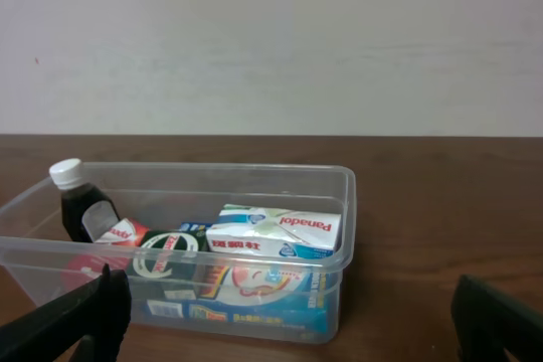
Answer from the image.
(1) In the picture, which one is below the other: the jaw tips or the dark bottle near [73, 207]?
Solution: The jaw tips
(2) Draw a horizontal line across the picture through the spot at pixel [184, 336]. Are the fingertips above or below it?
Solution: Above
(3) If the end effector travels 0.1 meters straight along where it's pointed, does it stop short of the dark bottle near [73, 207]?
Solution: Yes
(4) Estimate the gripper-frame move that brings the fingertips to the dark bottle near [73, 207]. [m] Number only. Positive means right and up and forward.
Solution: -0.221, -0.090, 0.212
